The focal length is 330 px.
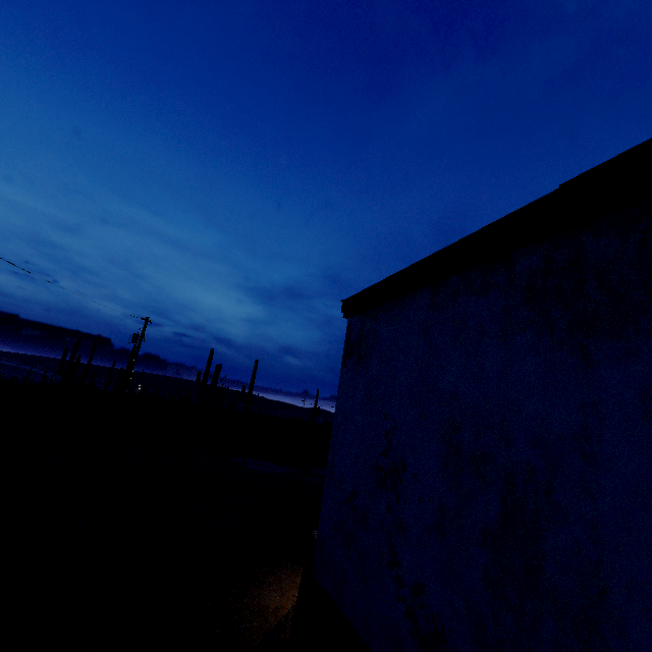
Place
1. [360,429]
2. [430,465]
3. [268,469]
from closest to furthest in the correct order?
[430,465] → [360,429] → [268,469]

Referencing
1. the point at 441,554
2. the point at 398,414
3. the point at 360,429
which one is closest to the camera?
the point at 441,554

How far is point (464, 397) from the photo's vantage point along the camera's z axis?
247 cm

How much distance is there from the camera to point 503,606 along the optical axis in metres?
1.86

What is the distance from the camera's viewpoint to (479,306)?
255 centimetres

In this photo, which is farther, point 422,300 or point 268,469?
point 268,469

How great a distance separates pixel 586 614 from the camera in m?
1.53

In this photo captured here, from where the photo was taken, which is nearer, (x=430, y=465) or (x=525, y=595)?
(x=525, y=595)

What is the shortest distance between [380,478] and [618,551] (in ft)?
6.20

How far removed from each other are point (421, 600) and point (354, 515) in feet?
3.52

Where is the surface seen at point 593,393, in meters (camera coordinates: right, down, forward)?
(1.41, 0.36, 1.72)

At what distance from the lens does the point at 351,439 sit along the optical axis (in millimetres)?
3766

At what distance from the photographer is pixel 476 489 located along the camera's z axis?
219 cm

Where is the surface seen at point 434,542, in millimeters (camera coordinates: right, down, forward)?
(796, 1589, 2393)

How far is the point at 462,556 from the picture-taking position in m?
2.17

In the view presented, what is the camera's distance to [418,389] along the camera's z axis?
2.96 meters

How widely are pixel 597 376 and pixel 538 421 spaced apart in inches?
16.0

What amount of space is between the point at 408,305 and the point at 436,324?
0.53 m

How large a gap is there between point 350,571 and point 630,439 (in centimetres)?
276

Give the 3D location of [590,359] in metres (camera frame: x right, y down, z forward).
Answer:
(1.44, 0.18, 1.77)

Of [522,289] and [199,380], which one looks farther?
[199,380]

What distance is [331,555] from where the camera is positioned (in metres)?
3.56

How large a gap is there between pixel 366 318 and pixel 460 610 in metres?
2.85
